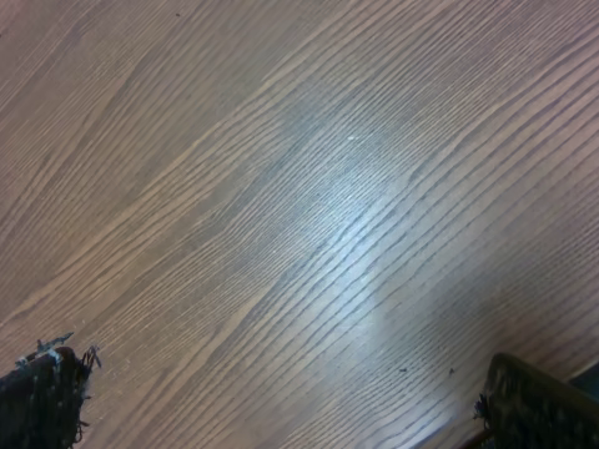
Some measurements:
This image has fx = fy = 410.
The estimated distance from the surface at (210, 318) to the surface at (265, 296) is 2.4 in.
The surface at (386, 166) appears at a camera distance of 14.2 in.
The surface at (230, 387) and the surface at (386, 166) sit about 10.0 in from each other.
